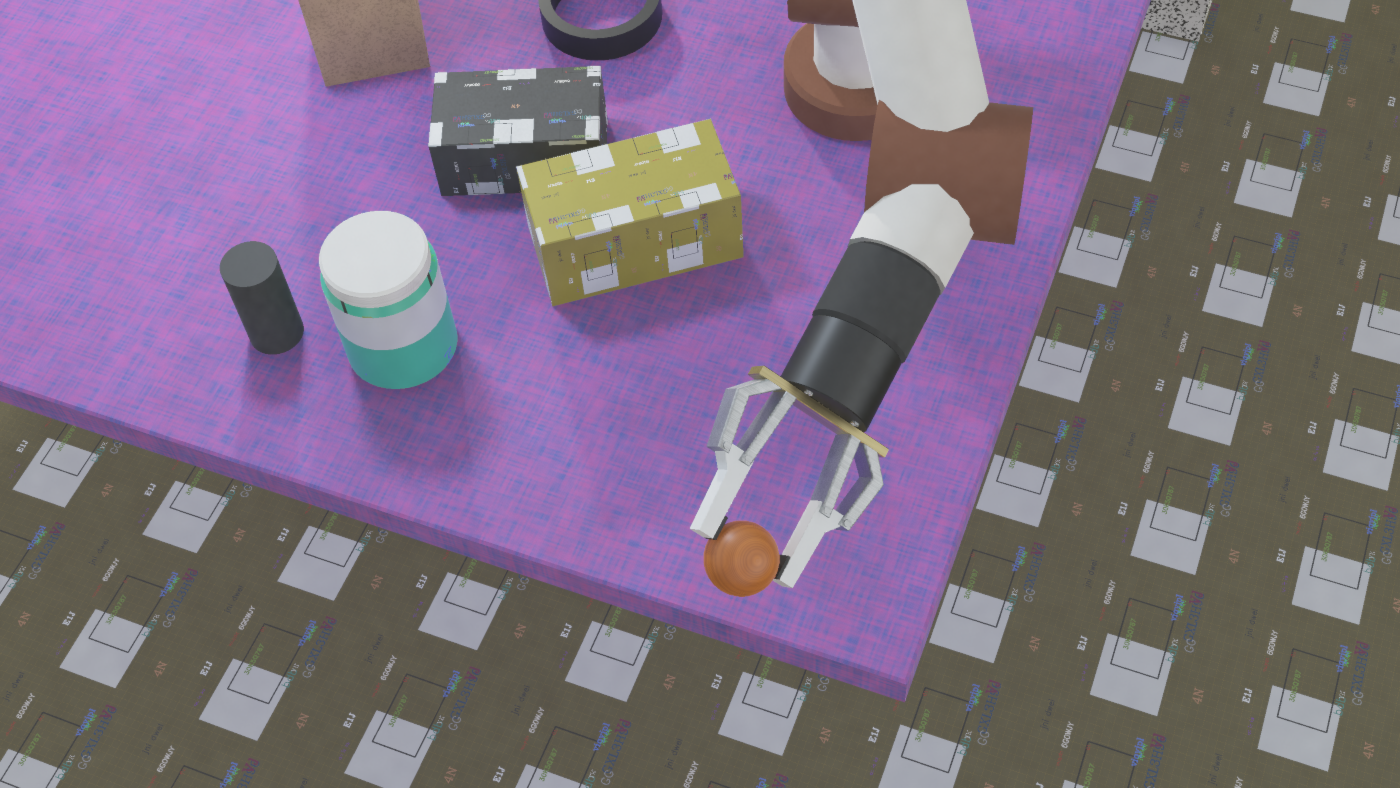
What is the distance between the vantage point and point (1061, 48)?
1377 millimetres

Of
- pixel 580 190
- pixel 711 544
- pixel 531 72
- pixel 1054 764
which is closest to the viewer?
pixel 711 544

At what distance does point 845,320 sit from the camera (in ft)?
3.37

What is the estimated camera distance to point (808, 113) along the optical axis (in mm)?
1327

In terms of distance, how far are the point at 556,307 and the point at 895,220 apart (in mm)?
314

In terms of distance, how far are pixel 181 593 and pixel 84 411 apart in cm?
87.2

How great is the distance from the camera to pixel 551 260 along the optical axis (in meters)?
1.22

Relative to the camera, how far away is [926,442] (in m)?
1.19

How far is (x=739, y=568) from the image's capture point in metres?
1.00

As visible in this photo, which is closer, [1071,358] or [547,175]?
[547,175]

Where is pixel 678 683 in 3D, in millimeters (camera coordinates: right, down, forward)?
(-23, 315, 1975)

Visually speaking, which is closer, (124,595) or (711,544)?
(711,544)

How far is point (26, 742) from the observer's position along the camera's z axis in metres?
1.97

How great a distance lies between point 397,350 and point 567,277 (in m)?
0.13

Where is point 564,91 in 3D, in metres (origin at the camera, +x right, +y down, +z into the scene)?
(-0.097, -0.217, 1.301)

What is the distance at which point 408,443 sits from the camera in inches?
47.60

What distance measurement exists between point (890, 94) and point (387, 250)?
1.119 feet
